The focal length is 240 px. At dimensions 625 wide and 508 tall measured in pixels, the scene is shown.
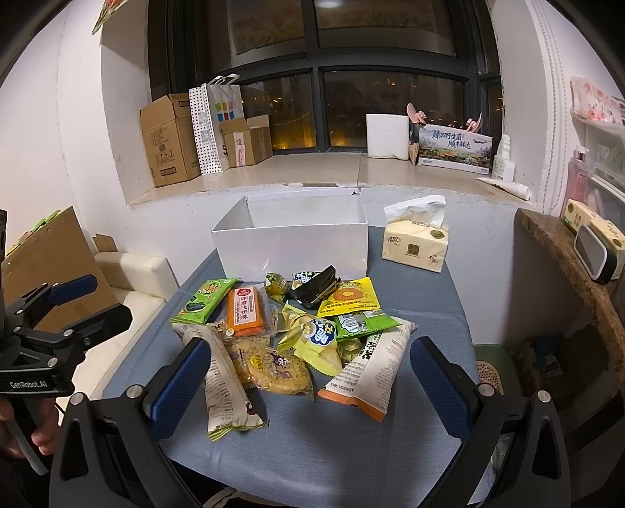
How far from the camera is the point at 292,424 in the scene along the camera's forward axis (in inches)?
9.68

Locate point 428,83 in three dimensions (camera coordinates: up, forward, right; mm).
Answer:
(825, 720, 533)

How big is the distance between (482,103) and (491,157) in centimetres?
30.7

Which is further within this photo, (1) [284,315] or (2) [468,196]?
(2) [468,196]

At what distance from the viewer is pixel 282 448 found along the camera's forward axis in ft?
0.72

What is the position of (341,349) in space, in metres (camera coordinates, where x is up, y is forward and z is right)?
(-0.100, 0.288, 0.042)

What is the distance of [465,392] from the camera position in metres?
0.06

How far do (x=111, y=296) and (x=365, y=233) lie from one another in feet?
3.28

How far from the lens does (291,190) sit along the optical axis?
0.60 m

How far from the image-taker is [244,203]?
0.58m

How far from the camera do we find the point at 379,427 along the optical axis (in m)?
0.23

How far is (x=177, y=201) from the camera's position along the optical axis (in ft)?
2.31

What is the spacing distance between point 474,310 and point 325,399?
2.287 ft

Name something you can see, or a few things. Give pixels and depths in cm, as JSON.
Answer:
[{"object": "orange-ended long pack", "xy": [371, 371], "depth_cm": 24.1}, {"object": "tissue pack", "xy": [416, 244], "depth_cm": 43.8}, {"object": "yellow pack", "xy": [347, 299], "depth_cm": 35.0}]

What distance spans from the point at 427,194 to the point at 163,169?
1014 millimetres

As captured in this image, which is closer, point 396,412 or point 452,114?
point 396,412

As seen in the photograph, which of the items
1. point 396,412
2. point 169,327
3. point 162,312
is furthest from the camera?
point 162,312

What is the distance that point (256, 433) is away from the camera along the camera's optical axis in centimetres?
23.6
